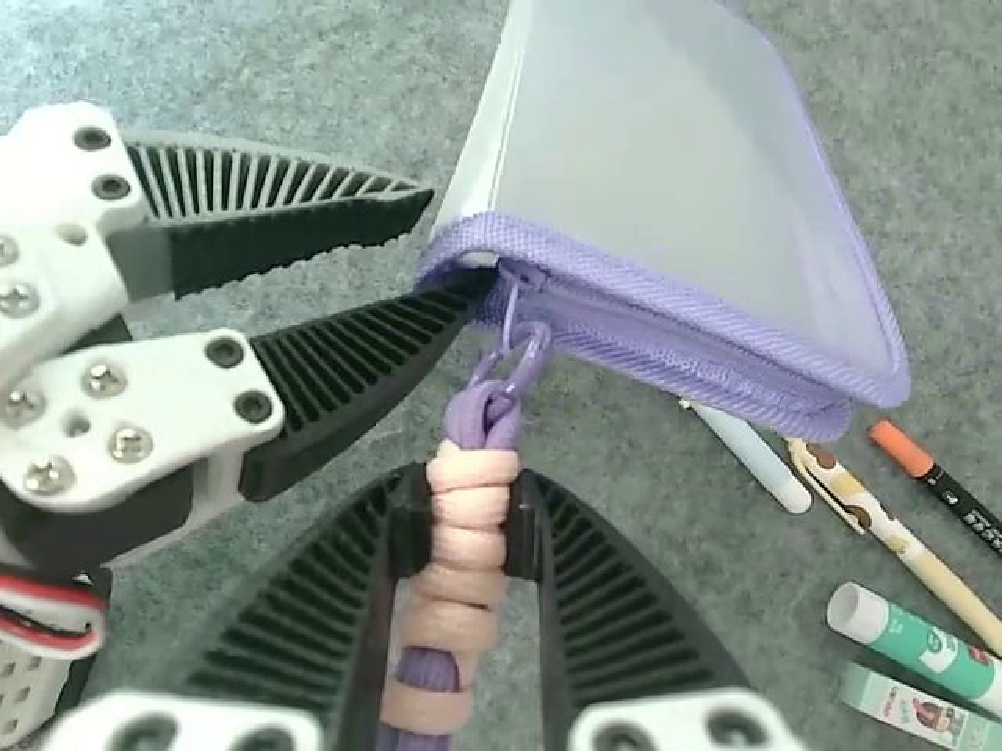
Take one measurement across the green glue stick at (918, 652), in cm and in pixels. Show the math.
Real size ≈ 1.9 cm
Opposite edges: (910, 668), (933, 625)
Apparent size = sqrt((933 - 910)^2 + (668 - 625)^2) = 49 px
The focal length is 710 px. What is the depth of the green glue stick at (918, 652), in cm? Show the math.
Depth = focal length * real size / apparent size = 710 * 1.9 / 49 = 27.5 cm
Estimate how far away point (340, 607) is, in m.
0.095
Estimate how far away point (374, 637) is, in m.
0.097
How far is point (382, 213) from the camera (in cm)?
16.7
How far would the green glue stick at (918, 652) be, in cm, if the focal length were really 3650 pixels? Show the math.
Depth = focal length * real size / apparent size = 3650 * 1.9 / 49 = 141.5 cm
